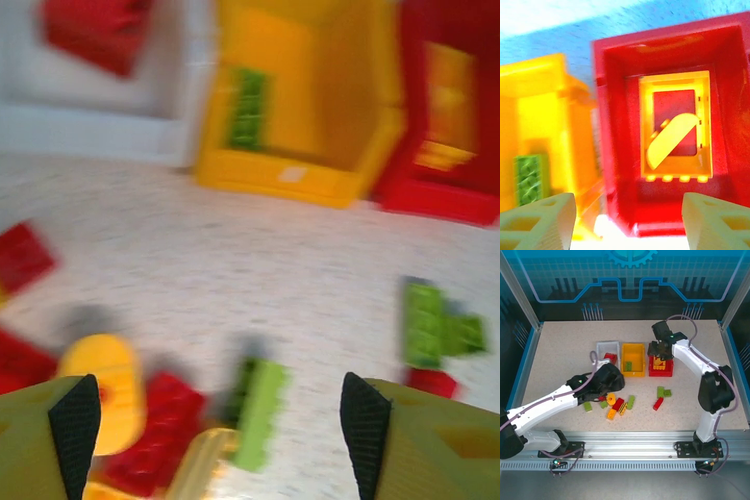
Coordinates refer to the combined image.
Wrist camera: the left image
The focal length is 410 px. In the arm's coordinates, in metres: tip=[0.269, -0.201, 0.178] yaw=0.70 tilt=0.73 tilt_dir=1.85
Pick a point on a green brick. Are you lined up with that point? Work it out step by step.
Green brick: pixel (258, 412)
Spot straight below the gripper: (134, 355)
Error right in the picture ≈ 0.074 m
Error up in the picture ≈ -0.035 m
Picture right, in the arm's axes = (cos(yaw), sin(yaw)) = (cos(0.70), sin(0.70)) = (0.765, 0.644)
Picture up, in the arm's axes = (-sin(yaw), cos(yaw)) = (-0.644, 0.765)
Move = error right · picture right + error up · picture up = 0.074 · (0.765, 0.644) + (-0.035) · (-0.644, 0.765) = (0.079, 0.021) m
New position = tip + move = (0.269, -0.201) + (0.079, 0.021) = (0.348, -0.180) m
Length of the move = √(0.079² + 0.021²) = 0.082 m
Lined up (within 0.02 m)? 0.082 ≥ 0.02, so no
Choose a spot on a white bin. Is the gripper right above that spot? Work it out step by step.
White bin: pixel (81, 130)
Spot straight below the gripper: (134, 355)
Error right in the picture ≈ -0.036 m
Error up in the picture ≈ 0.125 m
Picture right, in the arm's axes = (cos(yaw), sin(yaw)) = (cos(0.70), sin(0.70)) = (0.765, 0.644)
Picture up, in the arm's axes = (-sin(yaw), cos(yaw)) = (-0.644, 0.765)
Move = error right · picture right + error up · picture up = -0.036 · (0.765, 0.644) + 0.125 · (-0.644, 0.765) = (-0.108, 0.072) m
New position = tip + move = (0.269, -0.201) + (-0.108, 0.072) = (0.161, -0.129) m
Length of the move = √((-0.108)² + 0.072²) = 0.130 m
Lined up (within 0.02 m)? 0.130 ≥ 0.02, so no
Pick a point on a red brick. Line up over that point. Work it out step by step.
Red brick: pixel (96, 31)
Spot straight below the gripper: (134, 355)
Error right in the picture ≈ -0.032 m
Error up in the picture ≈ 0.195 m
Picture right, in the arm's axes = (cos(yaw), sin(yaw)) = (cos(0.70), sin(0.70)) = (0.765, 0.644)
Picture up, in the arm's axes = (-sin(yaw), cos(yaw)) = (-0.644, 0.765)
Move = error right · picture right + error up · picture up = -0.032 · (0.765, 0.644) + 0.195 · (-0.644, 0.765) = (-0.150, 0.129) m
New position = tip + move = (0.269, -0.201) + (-0.150, 0.129) = (0.119, -0.072) m
Length of the move = √((-0.150)² + 0.129²) = 0.198 m
Lined up already (within 0.02 m)? 0.198 ≥ 0.02, so no
